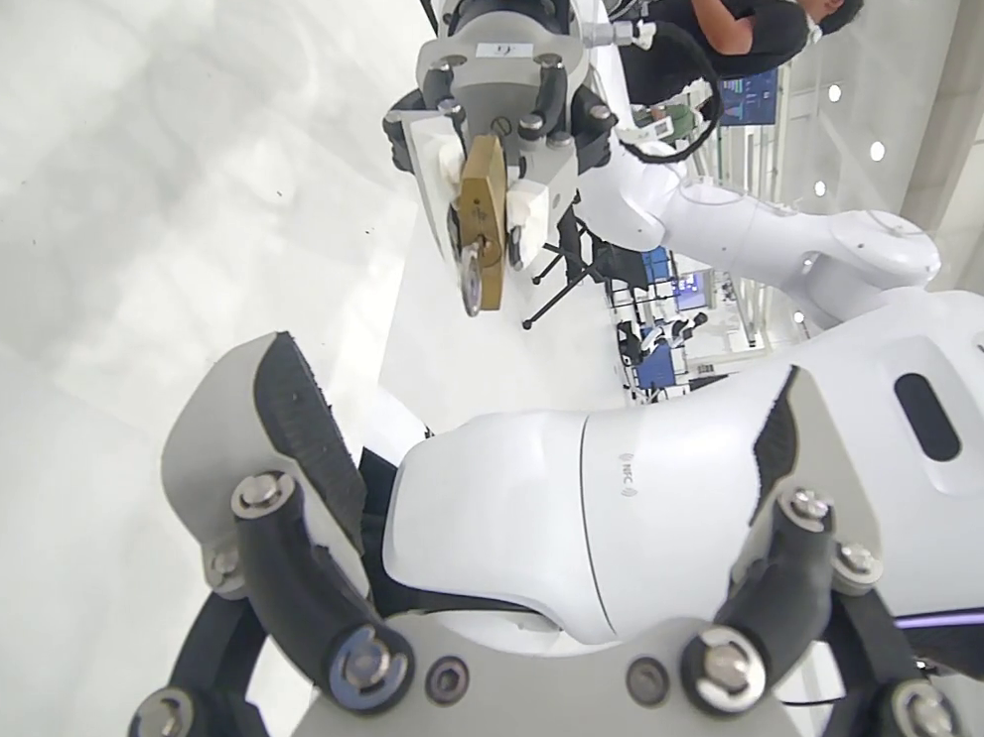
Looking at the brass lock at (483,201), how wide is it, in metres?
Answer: 0.014
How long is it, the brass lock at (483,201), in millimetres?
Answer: 53
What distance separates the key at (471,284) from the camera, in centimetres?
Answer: 14.3
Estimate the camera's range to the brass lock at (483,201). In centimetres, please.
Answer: 13.0
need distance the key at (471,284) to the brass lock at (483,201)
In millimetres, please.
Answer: 25
